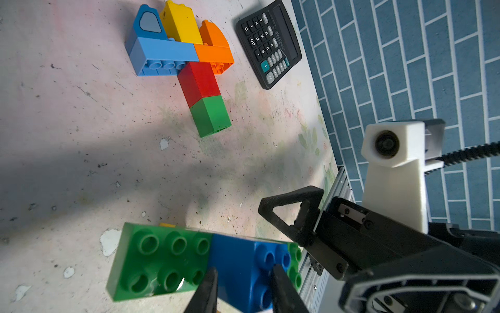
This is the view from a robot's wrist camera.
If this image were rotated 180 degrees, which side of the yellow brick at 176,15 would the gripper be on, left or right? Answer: Left
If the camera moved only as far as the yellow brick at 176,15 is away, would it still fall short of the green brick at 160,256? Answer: No
